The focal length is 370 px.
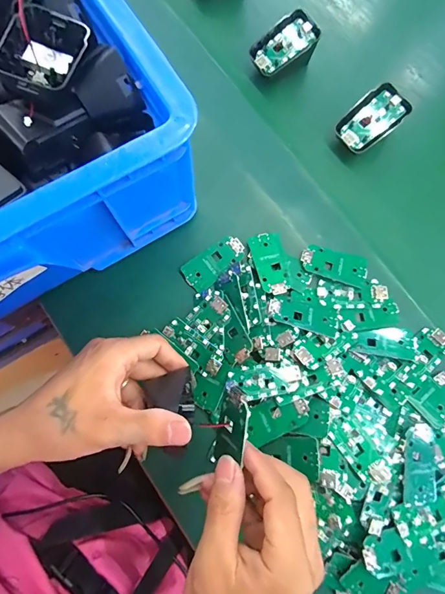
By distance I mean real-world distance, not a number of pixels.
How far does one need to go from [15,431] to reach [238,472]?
0.146 metres

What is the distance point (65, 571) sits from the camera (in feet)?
1.117

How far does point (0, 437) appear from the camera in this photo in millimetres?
239

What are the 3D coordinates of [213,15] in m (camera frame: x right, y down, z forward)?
(-0.012, -0.350, 0.459)

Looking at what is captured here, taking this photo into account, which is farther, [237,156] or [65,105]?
[237,156]

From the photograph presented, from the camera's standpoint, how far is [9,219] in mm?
221

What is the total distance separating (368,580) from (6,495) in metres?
0.359

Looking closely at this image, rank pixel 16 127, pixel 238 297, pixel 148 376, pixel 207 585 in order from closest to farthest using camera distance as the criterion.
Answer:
pixel 207 585, pixel 16 127, pixel 148 376, pixel 238 297

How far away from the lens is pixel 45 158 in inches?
10.14

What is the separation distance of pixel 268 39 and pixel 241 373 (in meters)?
0.353

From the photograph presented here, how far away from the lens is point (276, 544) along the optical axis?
0.206 m

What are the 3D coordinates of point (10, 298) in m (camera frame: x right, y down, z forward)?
(-0.191, 0.001, 0.331)

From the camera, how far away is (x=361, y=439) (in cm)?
30.0

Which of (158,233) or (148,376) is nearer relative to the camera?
(148,376)

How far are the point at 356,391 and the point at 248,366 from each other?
0.096 m

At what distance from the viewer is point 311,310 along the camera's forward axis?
0.339 metres

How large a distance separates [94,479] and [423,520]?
322 millimetres

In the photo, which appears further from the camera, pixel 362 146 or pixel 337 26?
pixel 337 26

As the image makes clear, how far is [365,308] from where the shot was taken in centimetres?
34.8

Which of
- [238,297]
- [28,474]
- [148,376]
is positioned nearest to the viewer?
[148,376]

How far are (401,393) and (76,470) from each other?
34.5cm

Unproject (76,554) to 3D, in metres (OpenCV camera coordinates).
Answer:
(-0.141, 0.250, 0.357)

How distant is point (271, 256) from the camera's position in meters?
0.354
